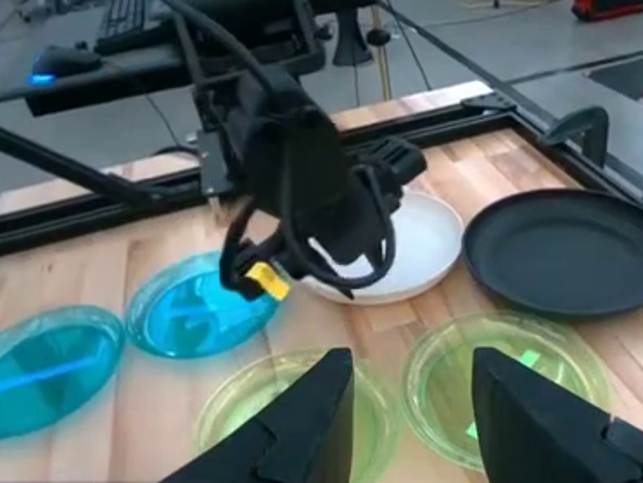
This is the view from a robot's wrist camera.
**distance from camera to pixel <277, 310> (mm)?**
540 mm

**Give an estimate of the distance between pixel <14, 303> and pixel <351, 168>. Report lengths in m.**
0.443 m

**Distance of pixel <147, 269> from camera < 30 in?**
Yes

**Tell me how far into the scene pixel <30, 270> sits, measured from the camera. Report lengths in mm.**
668 mm

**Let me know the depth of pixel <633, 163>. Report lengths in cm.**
214.7 cm

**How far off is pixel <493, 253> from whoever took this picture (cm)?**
55.2 cm

